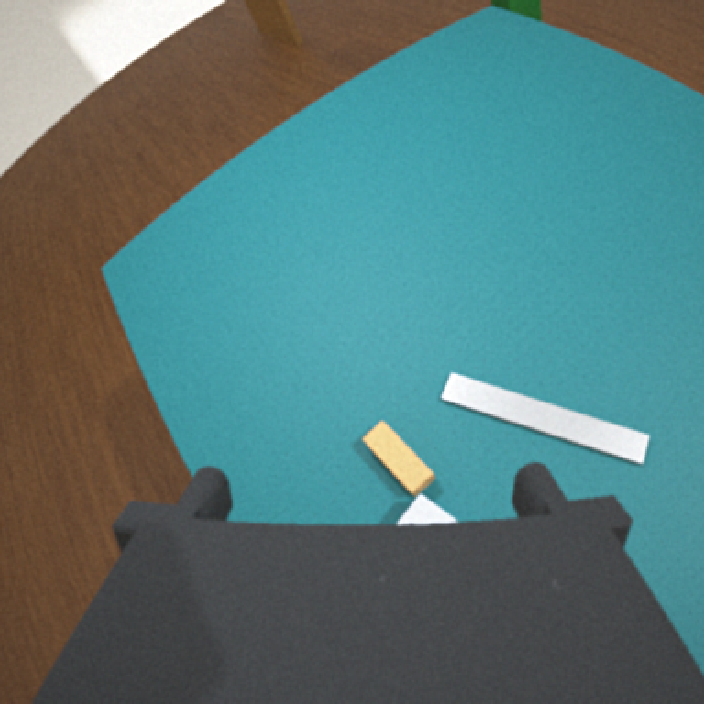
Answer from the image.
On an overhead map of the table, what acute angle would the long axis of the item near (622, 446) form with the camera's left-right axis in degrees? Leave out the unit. 26
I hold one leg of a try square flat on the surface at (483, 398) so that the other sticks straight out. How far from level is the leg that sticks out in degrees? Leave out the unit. 89
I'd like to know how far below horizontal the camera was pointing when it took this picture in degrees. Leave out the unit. 59
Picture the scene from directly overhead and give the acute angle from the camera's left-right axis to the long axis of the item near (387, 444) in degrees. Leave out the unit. 51
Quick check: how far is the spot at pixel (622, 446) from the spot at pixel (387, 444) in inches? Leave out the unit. 8
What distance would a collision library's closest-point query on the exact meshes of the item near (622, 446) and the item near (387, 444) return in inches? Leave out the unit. 2
